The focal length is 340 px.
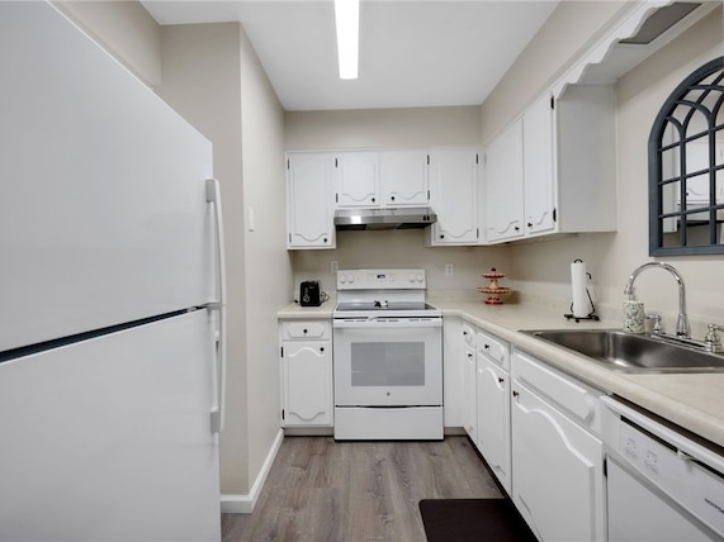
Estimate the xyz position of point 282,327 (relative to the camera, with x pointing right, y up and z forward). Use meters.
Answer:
(-0.58, -0.41, 2.45)

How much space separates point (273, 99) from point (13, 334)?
248 centimetres

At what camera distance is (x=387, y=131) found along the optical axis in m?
2.91

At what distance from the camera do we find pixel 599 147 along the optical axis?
183 centimetres

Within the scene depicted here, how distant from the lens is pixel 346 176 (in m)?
2.86

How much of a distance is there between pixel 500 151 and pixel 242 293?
2.05m

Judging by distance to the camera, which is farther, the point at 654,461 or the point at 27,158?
the point at 654,461

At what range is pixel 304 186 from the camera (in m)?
2.85

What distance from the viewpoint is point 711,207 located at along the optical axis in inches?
52.5

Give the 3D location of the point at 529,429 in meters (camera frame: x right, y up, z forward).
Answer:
(0.72, -0.68, 1.48)

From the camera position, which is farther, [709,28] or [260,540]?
[260,540]

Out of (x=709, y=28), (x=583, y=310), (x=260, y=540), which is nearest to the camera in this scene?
(x=709, y=28)

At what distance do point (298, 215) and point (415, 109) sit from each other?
135 centimetres

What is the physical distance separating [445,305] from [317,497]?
1.61m

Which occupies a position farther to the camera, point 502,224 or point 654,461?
point 502,224

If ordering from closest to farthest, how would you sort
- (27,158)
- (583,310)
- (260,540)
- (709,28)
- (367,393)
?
1. (27,158)
2. (709,28)
3. (260,540)
4. (583,310)
5. (367,393)

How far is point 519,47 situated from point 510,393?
205 cm

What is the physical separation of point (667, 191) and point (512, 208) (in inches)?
33.8

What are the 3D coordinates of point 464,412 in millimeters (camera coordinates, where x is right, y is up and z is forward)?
(713, -985, 2390)

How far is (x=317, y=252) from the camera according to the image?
3100mm

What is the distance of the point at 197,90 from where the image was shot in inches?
70.1

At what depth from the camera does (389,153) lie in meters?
2.86

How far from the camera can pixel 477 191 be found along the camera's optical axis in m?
2.86
